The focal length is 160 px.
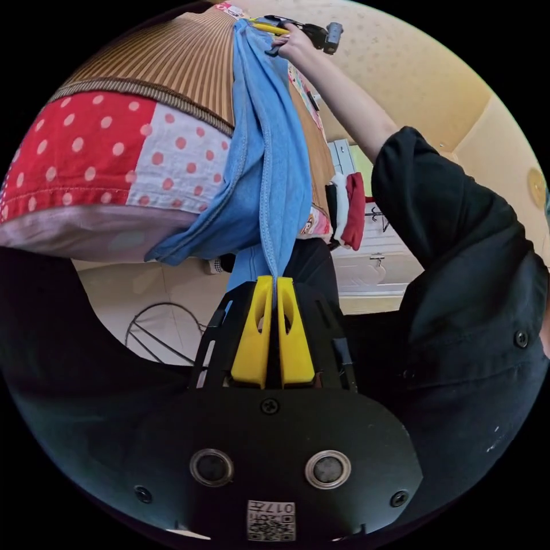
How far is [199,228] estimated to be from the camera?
0.164 metres

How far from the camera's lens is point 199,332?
76.9cm

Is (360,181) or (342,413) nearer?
(342,413)

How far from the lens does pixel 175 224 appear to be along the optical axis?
14.5cm

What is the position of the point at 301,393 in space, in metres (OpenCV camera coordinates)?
(0.008, 0.040, 0.050)

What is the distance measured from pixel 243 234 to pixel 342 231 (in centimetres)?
72.5

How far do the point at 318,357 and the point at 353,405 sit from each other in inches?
1.08

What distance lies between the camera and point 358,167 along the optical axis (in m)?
1.790

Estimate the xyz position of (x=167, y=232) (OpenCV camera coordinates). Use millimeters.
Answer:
(-125, -54, 153)

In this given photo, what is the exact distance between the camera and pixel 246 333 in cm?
7.9

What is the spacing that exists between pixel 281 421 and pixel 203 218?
177 mm

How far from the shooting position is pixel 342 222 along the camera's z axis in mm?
792

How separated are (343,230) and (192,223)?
809 millimetres

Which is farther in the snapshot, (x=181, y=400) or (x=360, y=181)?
(x=360, y=181)

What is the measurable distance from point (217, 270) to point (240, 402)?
831 millimetres

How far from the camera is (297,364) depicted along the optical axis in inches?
2.58

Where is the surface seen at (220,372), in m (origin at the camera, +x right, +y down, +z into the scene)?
(-0.024, 0.039, 0.060)

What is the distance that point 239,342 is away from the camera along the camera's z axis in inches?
2.92

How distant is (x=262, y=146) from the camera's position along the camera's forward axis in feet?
0.498

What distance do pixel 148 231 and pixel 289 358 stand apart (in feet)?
0.597

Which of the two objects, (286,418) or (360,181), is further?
(360,181)
